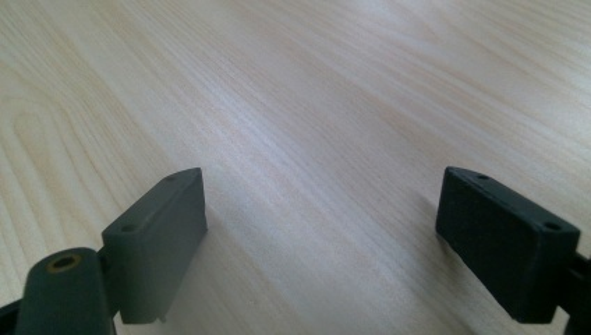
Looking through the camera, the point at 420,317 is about 9 centimeters away.
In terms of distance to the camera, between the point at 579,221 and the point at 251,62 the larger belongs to the point at 251,62.
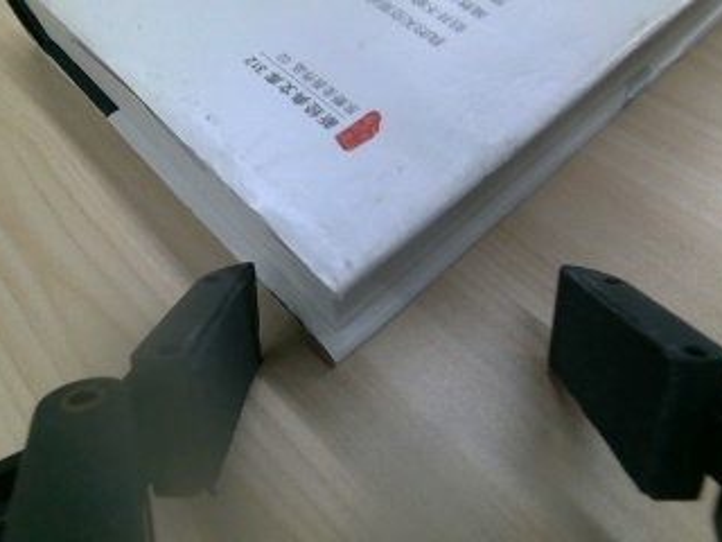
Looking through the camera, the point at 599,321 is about 8 centimeters away.
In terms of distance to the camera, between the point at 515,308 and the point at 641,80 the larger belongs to the point at 641,80.
